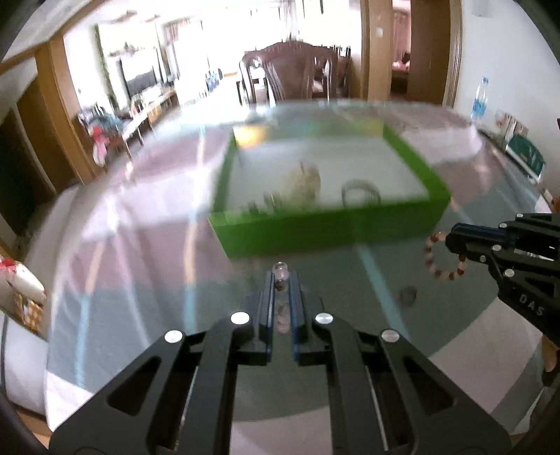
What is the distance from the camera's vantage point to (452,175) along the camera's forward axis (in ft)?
1.088

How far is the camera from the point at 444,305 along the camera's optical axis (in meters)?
0.179

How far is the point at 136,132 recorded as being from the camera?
252.6 cm

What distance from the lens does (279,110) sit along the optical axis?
60.1cm

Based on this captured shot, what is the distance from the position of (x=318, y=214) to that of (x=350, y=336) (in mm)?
143

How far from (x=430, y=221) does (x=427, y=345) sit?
15.0 cm

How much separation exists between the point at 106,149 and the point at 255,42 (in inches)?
170.42

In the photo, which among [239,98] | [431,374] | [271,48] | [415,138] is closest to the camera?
[431,374]

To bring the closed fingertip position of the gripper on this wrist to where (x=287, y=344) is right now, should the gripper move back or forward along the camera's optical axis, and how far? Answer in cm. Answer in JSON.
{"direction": "forward", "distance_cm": 5.1}

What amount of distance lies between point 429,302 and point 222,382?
0.235 m

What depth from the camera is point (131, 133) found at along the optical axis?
7.527 ft

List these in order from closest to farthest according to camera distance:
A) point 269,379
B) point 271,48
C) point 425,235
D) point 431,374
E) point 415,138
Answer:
point 431,374 < point 269,379 < point 425,235 < point 415,138 < point 271,48

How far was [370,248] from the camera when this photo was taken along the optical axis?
246 mm

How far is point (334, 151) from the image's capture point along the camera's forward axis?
367 millimetres

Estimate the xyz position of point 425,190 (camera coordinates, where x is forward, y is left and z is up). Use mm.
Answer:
(253, -206, 45)

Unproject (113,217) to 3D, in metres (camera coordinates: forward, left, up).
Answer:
(0.329, 0.325, 0.008)

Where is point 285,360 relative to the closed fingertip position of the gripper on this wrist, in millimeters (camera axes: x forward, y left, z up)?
(40, -5, -94)

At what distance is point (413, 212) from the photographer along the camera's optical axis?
0.684 ft

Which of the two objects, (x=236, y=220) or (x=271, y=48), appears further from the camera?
(x=271, y=48)

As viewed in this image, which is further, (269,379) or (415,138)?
(415,138)

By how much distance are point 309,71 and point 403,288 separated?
0.972 metres

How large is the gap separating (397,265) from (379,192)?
125mm

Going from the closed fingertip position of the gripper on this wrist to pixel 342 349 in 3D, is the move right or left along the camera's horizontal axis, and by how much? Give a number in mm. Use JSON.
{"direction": "right", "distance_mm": 21}

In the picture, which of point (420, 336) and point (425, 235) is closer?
point (420, 336)

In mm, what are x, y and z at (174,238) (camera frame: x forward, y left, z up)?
(283, 152, -24)

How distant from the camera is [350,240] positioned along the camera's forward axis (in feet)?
0.780

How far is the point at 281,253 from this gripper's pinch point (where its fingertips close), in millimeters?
116
